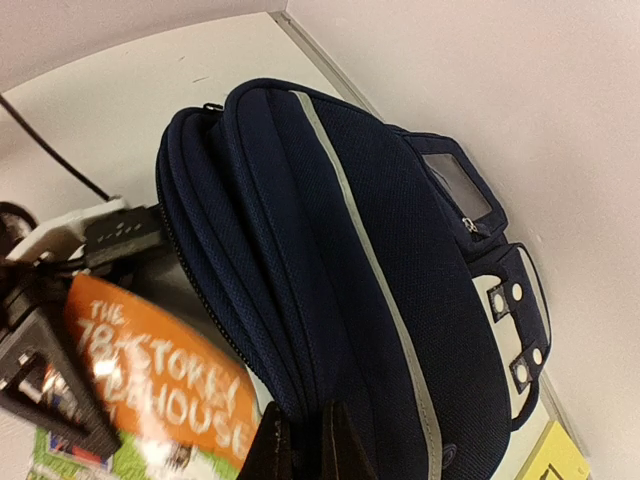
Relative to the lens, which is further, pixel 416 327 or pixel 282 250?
pixel 416 327

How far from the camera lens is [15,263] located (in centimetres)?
11.8

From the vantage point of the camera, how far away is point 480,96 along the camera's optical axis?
0.361m

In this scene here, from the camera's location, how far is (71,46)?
0.405 meters

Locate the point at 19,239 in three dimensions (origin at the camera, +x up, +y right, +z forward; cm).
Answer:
(0.1, -15.4, 13.5)

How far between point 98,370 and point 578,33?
0.456m

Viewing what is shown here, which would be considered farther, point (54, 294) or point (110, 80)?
point (110, 80)

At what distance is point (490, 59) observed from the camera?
0.324m

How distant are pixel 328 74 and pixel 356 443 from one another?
561 millimetres

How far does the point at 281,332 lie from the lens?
9.0cm

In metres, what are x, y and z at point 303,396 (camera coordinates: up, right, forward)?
(-0.041, -0.002, 0.085)

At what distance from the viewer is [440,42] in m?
0.368

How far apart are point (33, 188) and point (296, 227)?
0.407 m

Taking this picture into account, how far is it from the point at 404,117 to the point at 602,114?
0.949 ft

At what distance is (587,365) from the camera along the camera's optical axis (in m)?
0.353

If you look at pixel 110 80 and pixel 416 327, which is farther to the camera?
pixel 110 80

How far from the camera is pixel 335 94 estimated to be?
50.2 centimetres
